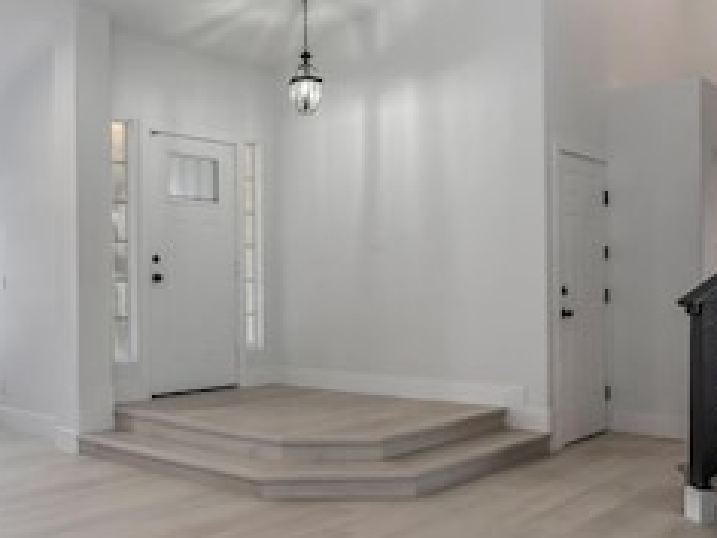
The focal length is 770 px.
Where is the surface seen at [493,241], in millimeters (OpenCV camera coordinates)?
(941, -194, 5760)

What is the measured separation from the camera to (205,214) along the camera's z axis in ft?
21.5

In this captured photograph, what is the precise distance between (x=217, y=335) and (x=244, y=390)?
21.2 inches

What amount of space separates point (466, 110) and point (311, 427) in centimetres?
267

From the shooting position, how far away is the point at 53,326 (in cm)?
583

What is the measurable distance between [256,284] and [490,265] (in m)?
2.26

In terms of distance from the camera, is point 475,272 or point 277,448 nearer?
point 277,448

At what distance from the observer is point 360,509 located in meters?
4.07

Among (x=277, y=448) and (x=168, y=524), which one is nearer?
(x=168, y=524)

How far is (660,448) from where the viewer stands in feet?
18.3

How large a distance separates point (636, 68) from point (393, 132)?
2.23 m

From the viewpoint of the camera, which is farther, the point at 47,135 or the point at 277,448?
the point at 47,135

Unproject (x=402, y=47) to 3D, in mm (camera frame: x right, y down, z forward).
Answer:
(308, -1800, 6346)

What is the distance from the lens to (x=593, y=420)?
601cm

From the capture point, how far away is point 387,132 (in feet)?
21.1

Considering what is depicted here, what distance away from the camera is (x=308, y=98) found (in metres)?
5.51

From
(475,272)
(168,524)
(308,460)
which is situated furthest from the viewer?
(475,272)

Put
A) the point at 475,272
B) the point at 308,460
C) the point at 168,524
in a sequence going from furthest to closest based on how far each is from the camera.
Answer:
1. the point at 475,272
2. the point at 308,460
3. the point at 168,524

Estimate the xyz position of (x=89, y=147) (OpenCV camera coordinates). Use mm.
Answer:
(-1989, -883, 5403)

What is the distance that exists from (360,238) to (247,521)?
3177mm

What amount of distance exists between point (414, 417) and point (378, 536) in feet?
5.56

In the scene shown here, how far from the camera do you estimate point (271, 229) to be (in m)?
7.06

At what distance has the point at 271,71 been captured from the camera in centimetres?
715
